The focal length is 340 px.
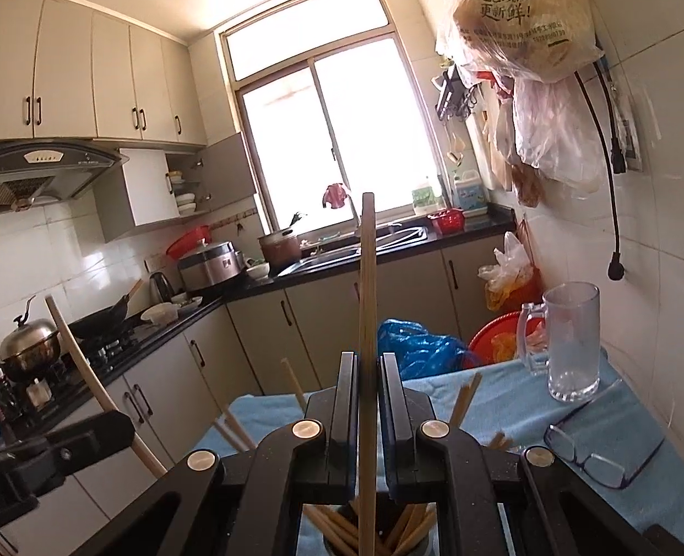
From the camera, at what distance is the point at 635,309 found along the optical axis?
45.5 centimetres

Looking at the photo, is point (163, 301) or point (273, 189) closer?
point (163, 301)

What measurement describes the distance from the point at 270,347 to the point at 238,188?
1.049 m

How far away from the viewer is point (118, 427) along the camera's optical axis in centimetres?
11.5

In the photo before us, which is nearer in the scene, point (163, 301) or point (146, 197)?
point (146, 197)

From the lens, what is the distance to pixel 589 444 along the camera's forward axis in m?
0.280

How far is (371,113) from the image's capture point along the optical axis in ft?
6.139

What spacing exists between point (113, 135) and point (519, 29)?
64.72 inches

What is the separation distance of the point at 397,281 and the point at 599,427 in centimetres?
116.3

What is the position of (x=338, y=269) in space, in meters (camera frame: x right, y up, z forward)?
(-0.014, 0.036, 1.491)

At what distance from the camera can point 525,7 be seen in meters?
0.312

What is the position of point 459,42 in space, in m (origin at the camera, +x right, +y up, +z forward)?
(0.191, 0.398, 0.445)

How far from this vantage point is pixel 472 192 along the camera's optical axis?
5.398 ft

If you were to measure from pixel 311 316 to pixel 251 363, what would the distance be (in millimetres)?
473

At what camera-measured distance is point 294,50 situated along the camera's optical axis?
186.0cm

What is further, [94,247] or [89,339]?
[94,247]

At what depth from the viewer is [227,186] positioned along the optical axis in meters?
2.067

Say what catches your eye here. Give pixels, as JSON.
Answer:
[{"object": "glass mug", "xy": [573, 335]}]
